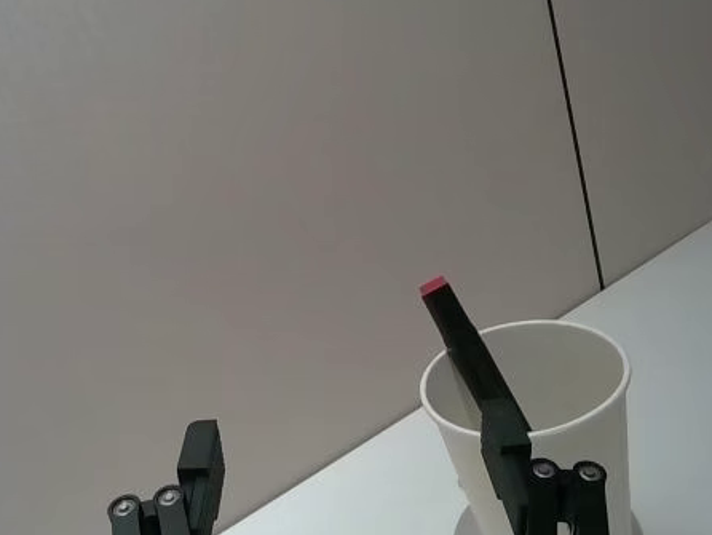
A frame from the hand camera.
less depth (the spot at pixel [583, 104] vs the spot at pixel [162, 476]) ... spot at pixel [162, 476]
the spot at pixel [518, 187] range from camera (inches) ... 19.3
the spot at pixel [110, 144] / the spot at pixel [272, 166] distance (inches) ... 3.8
